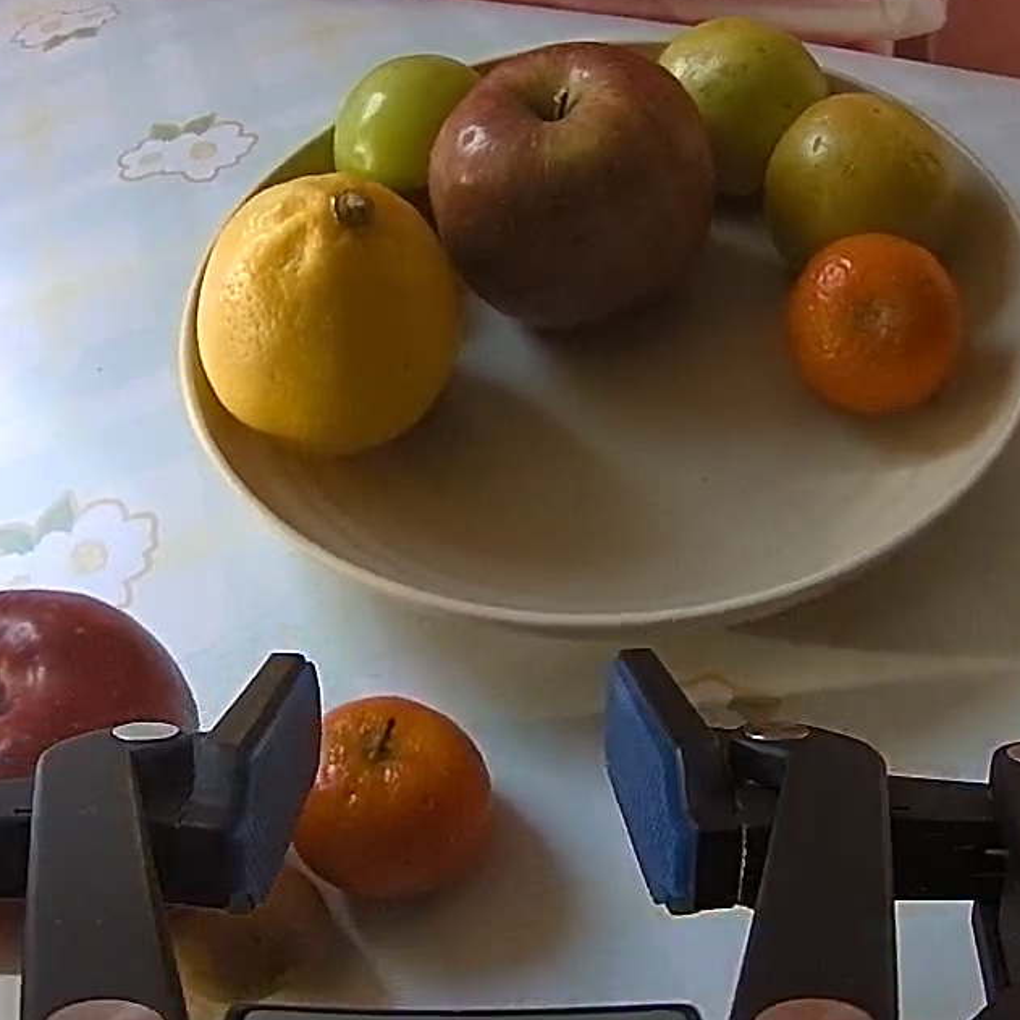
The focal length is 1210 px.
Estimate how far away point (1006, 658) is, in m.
0.21
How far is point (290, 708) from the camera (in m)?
0.12
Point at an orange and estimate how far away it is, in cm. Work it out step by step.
Location: (872, 304)
Edge pixels: (875, 233), (875, 414)
Apparent size = 414 − 233 = 181 px
Real size ≈ 3.8 cm
Distance = focal length × real size ÷ apparent size = 1210 × 3.8 ÷ 181 = 25.4 cm
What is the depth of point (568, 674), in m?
0.23
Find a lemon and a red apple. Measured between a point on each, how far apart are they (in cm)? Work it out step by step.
Lemon: pixel (333, 296), depth ≈ 22.6 cm
Red apple: pixel (576, 165), depth ≈ 24.5 cm
Offset in the image plane ≈ 5.5 cm
Depth offset = 24.5 − 22.6 = 1.9 cm
Total distance = √(offset in the image plane² + depth offset²) = √(5.5² + 1.9²) = 5.8 cm
